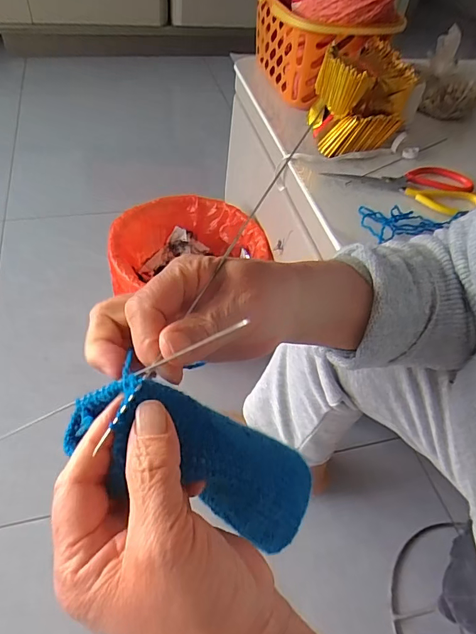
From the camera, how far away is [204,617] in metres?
0.156

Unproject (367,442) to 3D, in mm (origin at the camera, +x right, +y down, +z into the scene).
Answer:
(253, 245, 856)

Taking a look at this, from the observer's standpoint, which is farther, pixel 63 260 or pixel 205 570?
pixel 63 260

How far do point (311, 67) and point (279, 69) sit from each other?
99 mm

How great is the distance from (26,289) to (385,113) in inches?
32.97

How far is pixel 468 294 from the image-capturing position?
0.339 m

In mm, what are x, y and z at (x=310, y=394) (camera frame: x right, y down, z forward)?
(83, 89, 500)

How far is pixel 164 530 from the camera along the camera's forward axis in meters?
0.159

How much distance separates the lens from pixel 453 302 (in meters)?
0.340

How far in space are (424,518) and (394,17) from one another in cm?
86.0

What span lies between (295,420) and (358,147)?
439 millimetres

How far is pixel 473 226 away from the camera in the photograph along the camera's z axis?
1.118 feet

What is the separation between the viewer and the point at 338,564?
709mm

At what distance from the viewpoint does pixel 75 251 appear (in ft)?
3.736

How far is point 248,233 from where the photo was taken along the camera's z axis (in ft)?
2.807

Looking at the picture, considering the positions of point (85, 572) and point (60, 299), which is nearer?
point (85, 572)

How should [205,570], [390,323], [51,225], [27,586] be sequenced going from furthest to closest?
[51,225], [27,586], [390,323], [205,570]

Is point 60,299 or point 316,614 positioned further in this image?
point 60,299

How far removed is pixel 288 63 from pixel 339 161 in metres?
0.246

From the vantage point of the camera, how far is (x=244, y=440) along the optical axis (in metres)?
0.271

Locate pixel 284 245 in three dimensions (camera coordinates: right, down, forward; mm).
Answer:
(79, -123, 728)

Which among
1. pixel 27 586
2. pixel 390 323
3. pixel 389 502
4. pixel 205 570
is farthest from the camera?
pixel 389 502

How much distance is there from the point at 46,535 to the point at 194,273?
0.664 m
